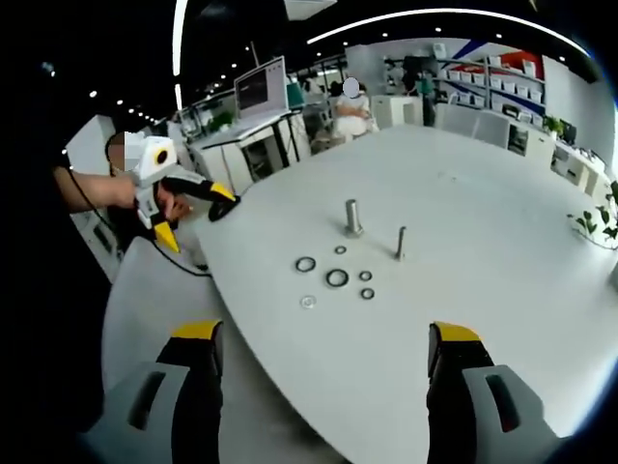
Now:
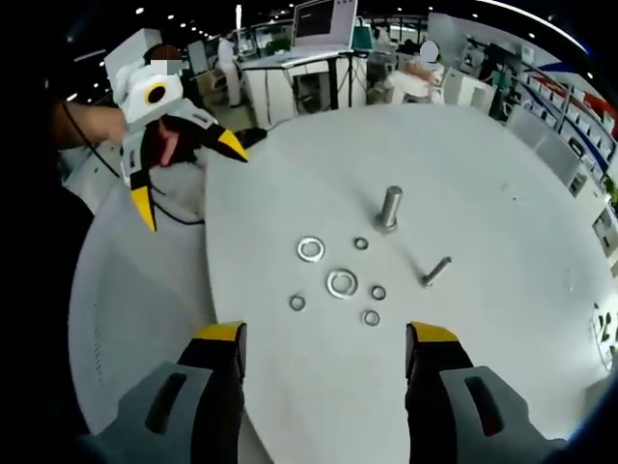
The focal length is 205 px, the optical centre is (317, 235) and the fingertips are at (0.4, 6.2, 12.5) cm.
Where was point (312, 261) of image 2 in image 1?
[308, 272]
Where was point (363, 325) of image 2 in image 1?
[362, 300]
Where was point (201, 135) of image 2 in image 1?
[195, 190]
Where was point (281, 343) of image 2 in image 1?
[304, 335]
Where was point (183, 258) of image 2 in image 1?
[202, 303]
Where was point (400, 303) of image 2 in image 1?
[385, 277]
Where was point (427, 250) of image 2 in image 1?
[392, 237]
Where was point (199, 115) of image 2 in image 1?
[191, 175]
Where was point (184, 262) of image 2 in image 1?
[202, 303]
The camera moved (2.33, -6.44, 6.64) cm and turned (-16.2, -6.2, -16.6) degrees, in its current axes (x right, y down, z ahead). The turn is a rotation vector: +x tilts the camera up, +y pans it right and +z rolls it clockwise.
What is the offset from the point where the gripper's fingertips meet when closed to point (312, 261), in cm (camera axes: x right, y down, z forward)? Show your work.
Match in image 1: (308, 272)
Lens distortion: small
With the camera's turn undone = (308, 272) rotated by (16.2, 6.2, 16.6) degrees = (328, 213)
Disparity in y = 213 − 261 = -48 px
Pixels from centre = 213 − 235 = -22 px
Depth = (focal length × move down − pixels from centre × move ahead) ÷ disparity = (205 × (-6.44) − (-22) × 6.64) ÷ (-48) = (-1320.2 − (-146.08)) ÷ (-48) = -1174.12 ÷ (-48) = 24.5 cm
Right of the camera = (x − centre x) × depth ÷ focal length = (312 − 317) × 24.5 ÷ 205 = -0.6 cm
Down from the camera = (y − centre y) × depth ÷ focal length = (261 − 235) × 24.5 ÷ 205 = 3.1 cm
Offset = (right, down, depth) − fingertips = (-0.6, 3.1, 24.5) − (0.4, 6.2, 12.5) = (-1.0, -3.1, 12.0) cm
If I closed now, would that point be between the fingertips? no
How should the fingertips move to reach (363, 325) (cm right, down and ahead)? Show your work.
Match in image 1: (362, 300)
Lens distortion: small
With the camera's turn undone = (362, 300) rotated by (16.2, 6.2, 16.6) degrees = (371, 254)
Disparity in y = 254 − 325 = -71 px
Pixels from centre = 254 − 235 = 19 px
Depth = (focal length × move down − pixels from centre × move ahead) ÷ disparity = (205 × (-6.44) − 19 × 6.64) ÷ (-71) = (-1320.2 − 126.16) ÷ (-71) = -1446.36 ÷ (-71) = 20.4 cm
Right of the camera ≈ 5.1 cm
Down from the camera ≈ 9.8 cm
Offset = (right, down, depth) − fingertips = (5.1, 9.8, 20.4) − (0.4, 6.2, 12.5) = (4.7, 3.6, 7.9) cm
If I closed now, would that point be between the fingertips? no
